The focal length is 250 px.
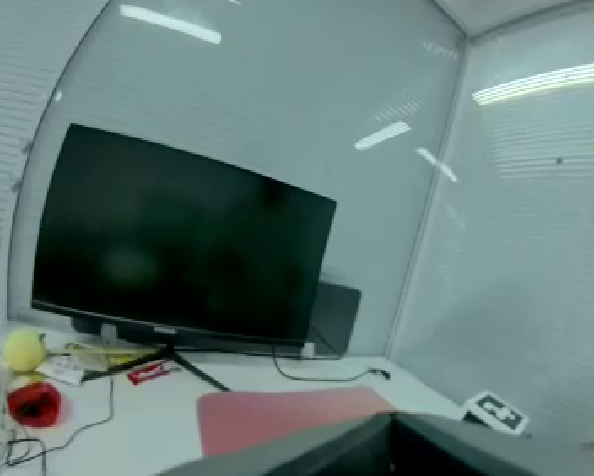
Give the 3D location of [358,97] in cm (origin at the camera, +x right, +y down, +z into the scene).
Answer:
(19.2, -51.5, 87.6)

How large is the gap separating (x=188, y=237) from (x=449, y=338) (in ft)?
2.77

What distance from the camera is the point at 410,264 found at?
974mm

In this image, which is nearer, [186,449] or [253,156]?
[186,449]

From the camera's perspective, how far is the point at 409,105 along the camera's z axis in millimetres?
943

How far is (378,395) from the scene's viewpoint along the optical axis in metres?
0.60

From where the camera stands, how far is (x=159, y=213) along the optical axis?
55.4 centimetres

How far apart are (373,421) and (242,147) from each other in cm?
79.4

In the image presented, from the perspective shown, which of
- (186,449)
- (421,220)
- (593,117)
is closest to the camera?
(186,449)

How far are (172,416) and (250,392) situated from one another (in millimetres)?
184

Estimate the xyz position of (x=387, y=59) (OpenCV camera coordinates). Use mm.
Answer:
(304, -726, 905)

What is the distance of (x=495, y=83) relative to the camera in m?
0.83

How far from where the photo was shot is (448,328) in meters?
0.74

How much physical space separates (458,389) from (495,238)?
0.54 metres

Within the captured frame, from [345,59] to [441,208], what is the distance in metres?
0.68

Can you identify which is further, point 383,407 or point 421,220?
point 421,220

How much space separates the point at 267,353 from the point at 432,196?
0.89 meters

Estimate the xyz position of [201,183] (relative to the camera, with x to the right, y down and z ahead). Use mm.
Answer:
(-207, -120, 578)

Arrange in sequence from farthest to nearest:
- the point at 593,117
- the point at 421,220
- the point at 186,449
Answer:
the point at 421,220, the point at 593,117, the point at 186,449

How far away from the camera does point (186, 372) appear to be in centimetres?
58.3

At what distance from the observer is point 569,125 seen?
0.51m

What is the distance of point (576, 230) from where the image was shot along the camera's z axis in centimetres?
43.9

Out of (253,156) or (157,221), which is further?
(253,156)
